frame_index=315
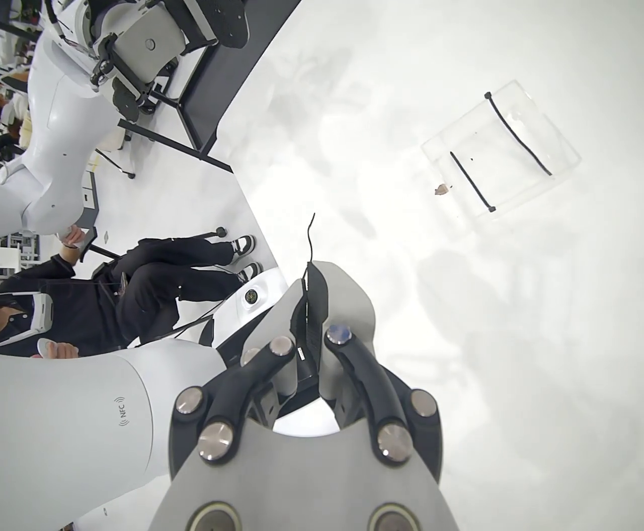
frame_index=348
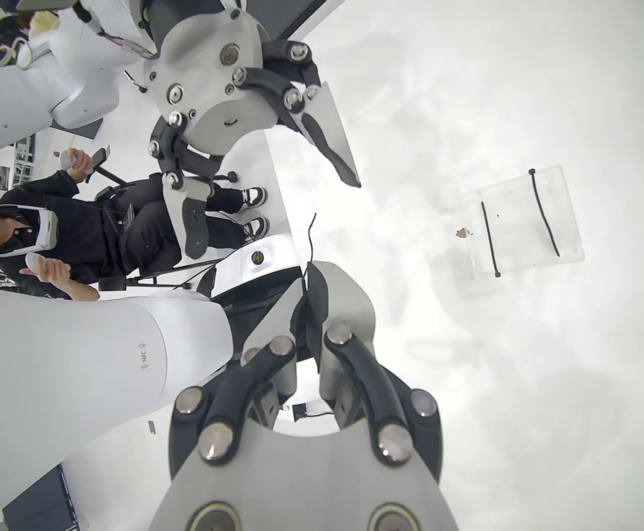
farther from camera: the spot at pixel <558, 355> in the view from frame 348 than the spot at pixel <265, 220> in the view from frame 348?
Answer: no
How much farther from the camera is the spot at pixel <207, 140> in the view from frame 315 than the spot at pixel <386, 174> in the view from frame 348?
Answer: 0.478 m
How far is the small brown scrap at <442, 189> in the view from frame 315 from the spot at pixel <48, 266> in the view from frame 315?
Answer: 1.355 m
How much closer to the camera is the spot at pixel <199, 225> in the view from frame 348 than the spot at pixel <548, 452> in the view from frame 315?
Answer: 0.033 m
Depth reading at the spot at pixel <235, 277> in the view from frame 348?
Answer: 0.735 m
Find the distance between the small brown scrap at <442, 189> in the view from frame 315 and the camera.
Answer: 0.260 m
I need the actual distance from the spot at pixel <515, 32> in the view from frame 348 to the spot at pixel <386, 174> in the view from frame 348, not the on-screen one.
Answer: 0.221 m
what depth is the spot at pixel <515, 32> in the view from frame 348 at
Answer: 0.240 m
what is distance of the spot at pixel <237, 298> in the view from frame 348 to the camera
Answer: 0.774 m
